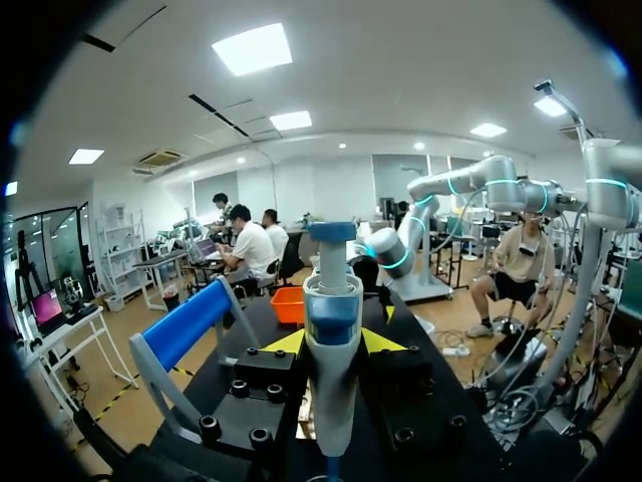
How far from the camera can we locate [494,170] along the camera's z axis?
19.10 inches

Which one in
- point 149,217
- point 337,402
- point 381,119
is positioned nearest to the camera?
point 337,402

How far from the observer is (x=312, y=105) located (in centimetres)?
247.1

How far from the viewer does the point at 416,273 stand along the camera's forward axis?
338.8cm

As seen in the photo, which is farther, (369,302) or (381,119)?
(381,119)

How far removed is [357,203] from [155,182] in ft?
17.70

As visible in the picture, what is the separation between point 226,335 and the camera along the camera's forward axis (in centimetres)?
65.9

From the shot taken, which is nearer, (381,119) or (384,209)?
(381,119)

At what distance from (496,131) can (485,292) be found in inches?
137.83

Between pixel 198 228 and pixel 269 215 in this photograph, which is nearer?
pixel 269 215

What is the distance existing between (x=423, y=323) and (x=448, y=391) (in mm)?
1229

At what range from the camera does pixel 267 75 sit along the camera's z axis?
5.079 ft

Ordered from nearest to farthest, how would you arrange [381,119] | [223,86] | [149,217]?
[223,86]
[381,119]
[149,217]

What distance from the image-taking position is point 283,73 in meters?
1.57

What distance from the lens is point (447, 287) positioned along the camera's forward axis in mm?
2439

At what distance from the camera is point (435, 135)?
11.689 feet

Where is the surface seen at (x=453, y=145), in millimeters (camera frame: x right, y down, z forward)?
(2867, -2497, 3950)

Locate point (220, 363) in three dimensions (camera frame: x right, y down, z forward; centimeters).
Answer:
(-32.5, 32.5, 49.8)

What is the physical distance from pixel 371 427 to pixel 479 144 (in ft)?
17.74

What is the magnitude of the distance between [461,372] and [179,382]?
2188 millimetres

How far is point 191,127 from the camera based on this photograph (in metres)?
2.18

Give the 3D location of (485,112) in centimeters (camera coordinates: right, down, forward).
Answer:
(242.3, -219.1, 216.2)

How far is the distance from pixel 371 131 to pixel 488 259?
314.0 cm
